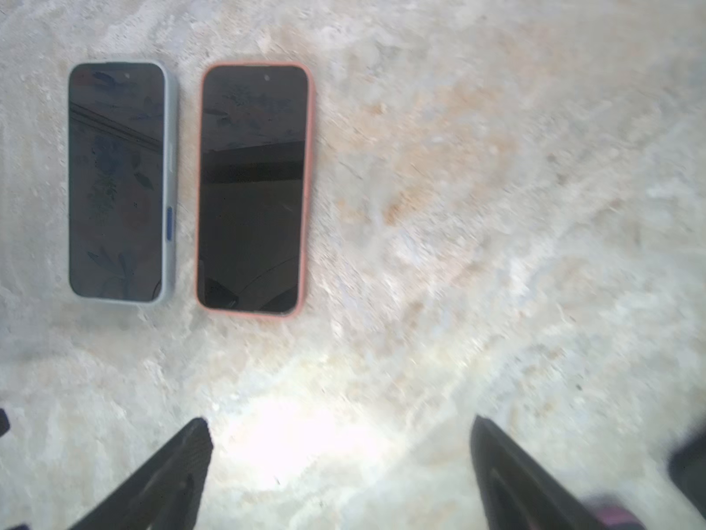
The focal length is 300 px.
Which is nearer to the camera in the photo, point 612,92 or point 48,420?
point 612,92

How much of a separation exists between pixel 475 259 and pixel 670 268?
11.2cm

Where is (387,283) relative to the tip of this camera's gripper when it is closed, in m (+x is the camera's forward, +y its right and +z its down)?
(0.100, 0.027, -0.039)

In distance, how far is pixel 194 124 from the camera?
0.20 m

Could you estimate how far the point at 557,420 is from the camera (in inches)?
7.57

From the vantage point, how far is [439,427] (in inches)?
7.74

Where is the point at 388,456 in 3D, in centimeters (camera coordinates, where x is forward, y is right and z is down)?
(19.9, 2.3, 12.0)

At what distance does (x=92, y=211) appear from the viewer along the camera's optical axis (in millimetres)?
193

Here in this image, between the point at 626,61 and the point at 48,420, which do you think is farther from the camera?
the point at 48,420

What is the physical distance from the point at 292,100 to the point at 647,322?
0.25 m

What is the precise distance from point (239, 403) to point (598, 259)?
0.811 ft

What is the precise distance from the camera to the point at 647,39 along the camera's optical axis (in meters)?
0.18

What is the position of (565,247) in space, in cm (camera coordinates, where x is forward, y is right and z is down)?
(18.8, 13.0, -1.0)

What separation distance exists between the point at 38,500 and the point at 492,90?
0.43m

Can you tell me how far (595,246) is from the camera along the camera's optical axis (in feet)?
0.61

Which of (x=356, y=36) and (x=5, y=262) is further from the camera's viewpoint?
(x=5, y=262)

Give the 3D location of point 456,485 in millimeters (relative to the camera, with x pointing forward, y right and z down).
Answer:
(198, 67, 136)

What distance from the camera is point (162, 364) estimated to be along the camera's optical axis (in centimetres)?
20.6

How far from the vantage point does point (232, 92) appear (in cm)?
18.3

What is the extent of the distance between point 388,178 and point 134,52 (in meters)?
0.19

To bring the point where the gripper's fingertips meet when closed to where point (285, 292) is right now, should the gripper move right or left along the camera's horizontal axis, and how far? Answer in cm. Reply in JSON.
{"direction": "left", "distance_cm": 3.9}

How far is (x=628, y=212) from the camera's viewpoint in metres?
0.18

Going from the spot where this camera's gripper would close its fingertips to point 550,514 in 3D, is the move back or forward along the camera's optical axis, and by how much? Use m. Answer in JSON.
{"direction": "back", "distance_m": 0.033}

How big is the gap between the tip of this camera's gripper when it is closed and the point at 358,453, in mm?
127

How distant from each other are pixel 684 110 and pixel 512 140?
0.10 metres
